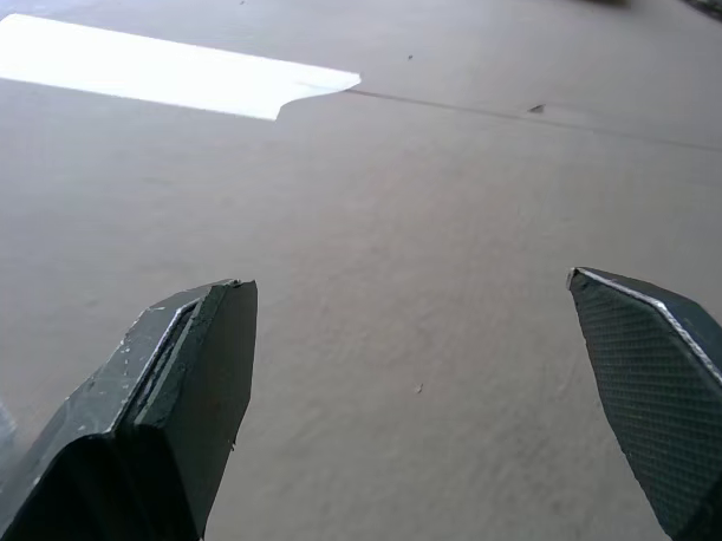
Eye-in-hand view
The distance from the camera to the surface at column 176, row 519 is 0.06 metres.
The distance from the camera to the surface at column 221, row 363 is 0.08 metres.
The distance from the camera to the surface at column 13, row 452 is 0.13 metres.
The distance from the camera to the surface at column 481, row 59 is 0.32 metres.
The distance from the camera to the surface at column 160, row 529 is 0.06 metres.
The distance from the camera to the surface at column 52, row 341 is 0.15 metres.
